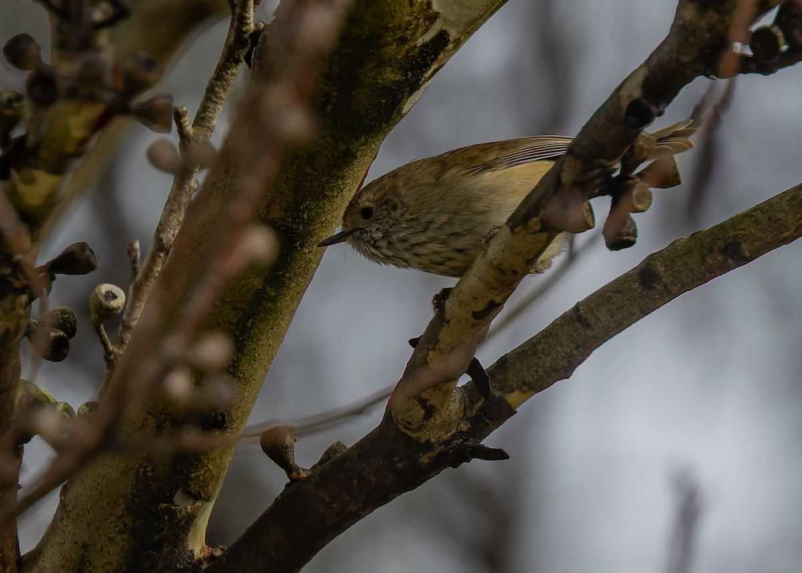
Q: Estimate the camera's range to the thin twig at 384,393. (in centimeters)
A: It's 31 cm away.
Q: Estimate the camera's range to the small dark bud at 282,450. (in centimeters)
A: It's 38 cm away.
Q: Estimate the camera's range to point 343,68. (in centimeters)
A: It's 34 cm away.
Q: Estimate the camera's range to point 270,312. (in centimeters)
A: It's 37 cm away.
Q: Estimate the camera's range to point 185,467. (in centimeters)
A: It's 37 cm away.
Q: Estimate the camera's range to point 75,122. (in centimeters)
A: It's 25 cm away.
